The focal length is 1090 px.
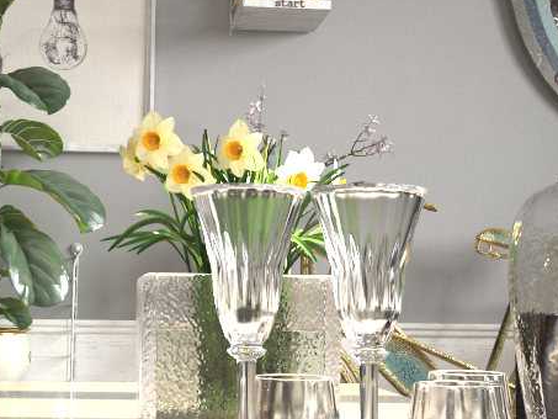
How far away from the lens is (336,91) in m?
3.37

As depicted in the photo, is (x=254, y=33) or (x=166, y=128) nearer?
(x=166, y=128)

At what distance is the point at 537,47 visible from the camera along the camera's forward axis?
344 cm

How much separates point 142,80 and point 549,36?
128cm

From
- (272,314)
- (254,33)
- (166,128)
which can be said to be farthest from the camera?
(254,33)

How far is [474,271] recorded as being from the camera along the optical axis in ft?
11.1

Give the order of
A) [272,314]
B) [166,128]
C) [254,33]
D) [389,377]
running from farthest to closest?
[254,33] → [389,377] → [166,128] → [272,314]

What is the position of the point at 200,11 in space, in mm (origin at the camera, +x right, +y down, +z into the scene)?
(-242, -606, 3321)

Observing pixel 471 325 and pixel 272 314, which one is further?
pixel 471 325

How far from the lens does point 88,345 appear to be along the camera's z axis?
3.18 meters

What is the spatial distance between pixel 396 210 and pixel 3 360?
231 cm

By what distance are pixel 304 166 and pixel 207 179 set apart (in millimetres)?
105

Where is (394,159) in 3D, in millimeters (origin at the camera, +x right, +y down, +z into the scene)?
(354, -154, 3378)

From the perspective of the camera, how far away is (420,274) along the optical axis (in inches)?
132

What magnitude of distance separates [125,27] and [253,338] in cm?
262

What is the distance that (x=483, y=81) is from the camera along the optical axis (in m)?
3.44

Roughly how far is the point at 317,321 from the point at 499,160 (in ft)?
7.82

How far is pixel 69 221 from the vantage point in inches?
126

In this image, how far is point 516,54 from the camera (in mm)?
3468

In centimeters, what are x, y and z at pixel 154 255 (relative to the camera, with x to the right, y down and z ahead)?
(-37, 14, 324)

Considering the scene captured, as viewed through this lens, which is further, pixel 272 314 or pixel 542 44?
pixel 542 44

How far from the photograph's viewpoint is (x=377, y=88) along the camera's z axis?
3.39m

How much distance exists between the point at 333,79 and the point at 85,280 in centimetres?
97
